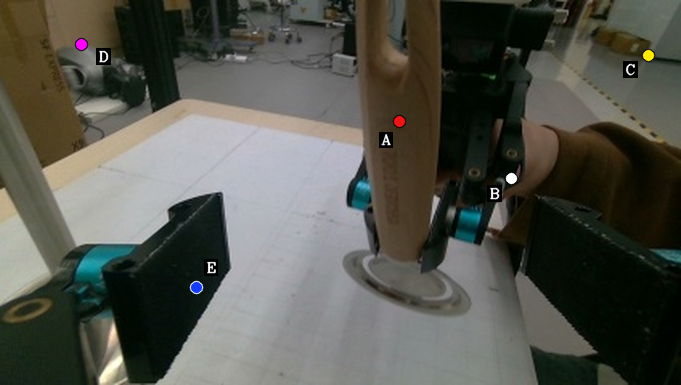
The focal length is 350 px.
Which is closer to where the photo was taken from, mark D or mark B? mark B
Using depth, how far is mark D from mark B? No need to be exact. 3.1 m
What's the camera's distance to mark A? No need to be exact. 0.1 m
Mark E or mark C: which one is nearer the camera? mark E
